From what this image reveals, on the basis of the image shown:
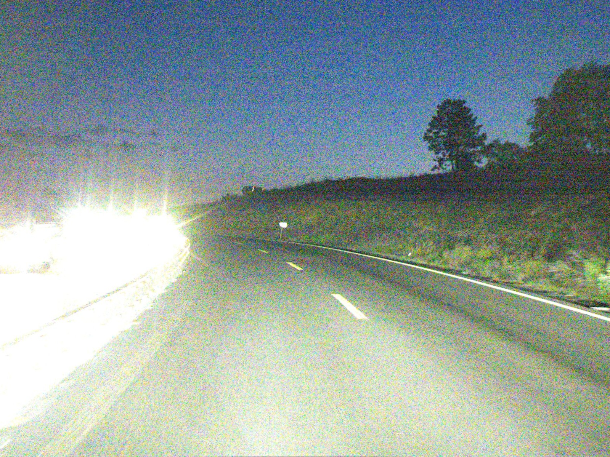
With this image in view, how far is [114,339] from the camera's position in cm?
1497

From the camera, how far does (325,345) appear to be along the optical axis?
15.9m

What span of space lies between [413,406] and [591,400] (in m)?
1.70

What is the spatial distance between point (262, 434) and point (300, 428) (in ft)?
1.41

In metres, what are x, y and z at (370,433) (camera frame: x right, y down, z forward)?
(0.47, 1.46, 9.40)

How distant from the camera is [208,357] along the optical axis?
47.0 ft

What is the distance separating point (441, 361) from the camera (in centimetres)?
1426

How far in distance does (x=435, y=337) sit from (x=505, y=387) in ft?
16.3

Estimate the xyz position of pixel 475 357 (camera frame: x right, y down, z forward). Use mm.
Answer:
(1931, 1455, 14841)

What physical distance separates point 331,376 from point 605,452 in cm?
437

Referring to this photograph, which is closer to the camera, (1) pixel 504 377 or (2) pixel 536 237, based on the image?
(1) pixel 504 377

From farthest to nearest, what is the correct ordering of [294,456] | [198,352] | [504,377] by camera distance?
[198,352]
[504,377]
[294,456]

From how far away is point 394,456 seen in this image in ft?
28.0

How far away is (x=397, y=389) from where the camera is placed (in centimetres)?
1190

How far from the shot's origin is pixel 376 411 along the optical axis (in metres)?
10.4

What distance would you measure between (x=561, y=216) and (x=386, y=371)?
48.6 m

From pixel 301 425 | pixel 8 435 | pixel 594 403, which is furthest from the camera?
pixel 594 403

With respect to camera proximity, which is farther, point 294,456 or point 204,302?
point 204,302

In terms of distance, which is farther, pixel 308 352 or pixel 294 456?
pixel 308 352

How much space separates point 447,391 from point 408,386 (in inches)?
18.3

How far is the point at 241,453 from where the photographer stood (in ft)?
28.0

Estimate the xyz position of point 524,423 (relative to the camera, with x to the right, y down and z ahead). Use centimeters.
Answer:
(167, 148, 996)

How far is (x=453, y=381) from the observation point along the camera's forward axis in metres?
12.6
